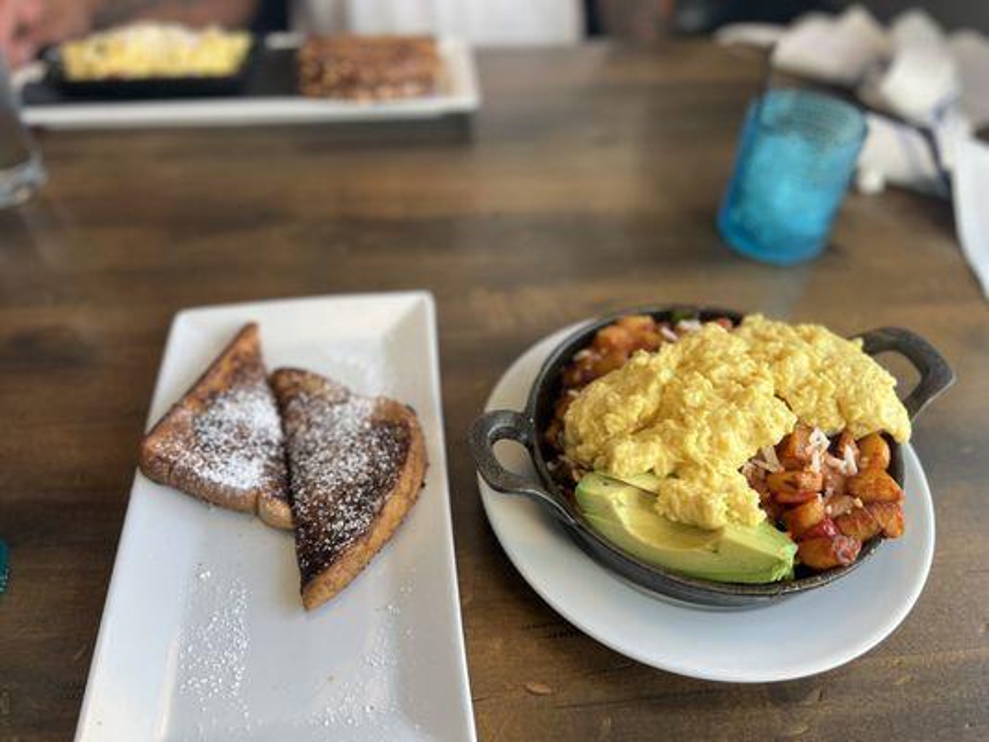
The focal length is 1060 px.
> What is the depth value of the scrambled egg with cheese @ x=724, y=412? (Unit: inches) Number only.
19
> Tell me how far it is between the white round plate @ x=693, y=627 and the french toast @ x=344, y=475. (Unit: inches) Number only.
7
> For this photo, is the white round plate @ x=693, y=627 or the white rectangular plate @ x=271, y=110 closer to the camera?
white round plate
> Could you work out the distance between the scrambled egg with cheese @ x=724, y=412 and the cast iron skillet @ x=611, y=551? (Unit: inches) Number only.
3
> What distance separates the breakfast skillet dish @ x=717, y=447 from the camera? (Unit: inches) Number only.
18
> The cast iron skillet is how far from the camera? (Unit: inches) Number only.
18
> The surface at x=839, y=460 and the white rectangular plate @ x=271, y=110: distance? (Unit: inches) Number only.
22
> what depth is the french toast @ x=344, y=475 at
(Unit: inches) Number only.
21
